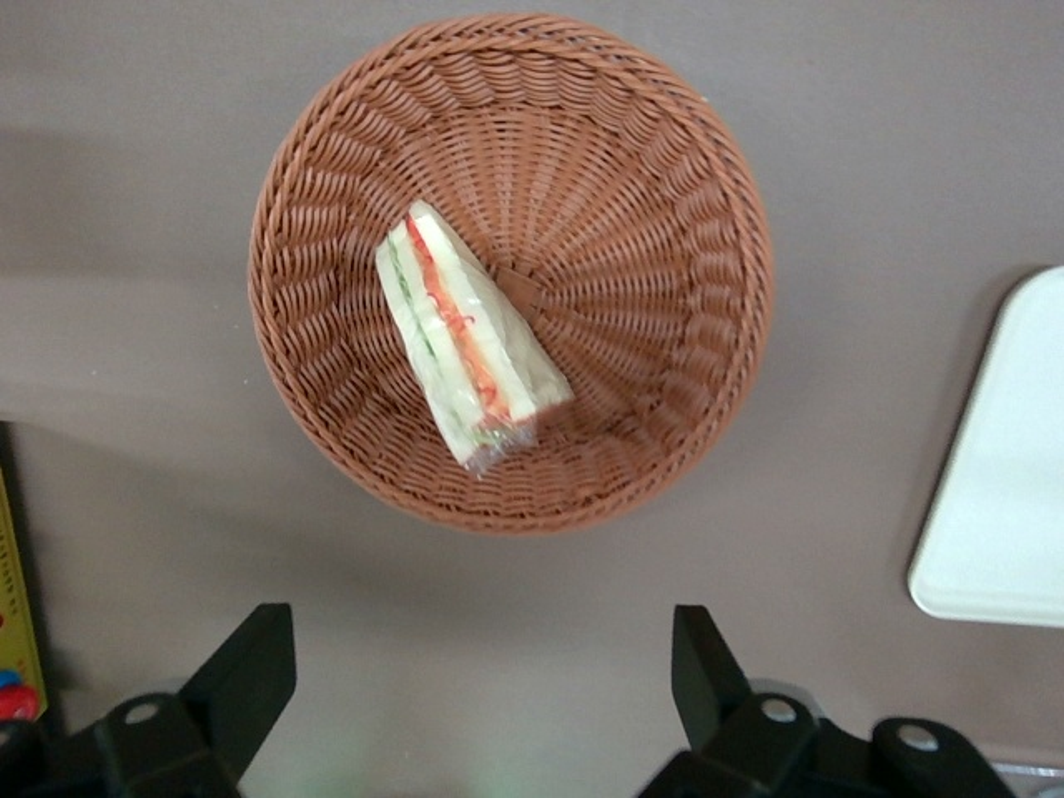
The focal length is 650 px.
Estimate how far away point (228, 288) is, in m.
0.416
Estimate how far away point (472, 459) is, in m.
0.313
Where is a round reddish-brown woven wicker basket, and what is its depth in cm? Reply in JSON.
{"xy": [665, 198], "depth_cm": 38.1}
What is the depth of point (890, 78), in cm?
36.5
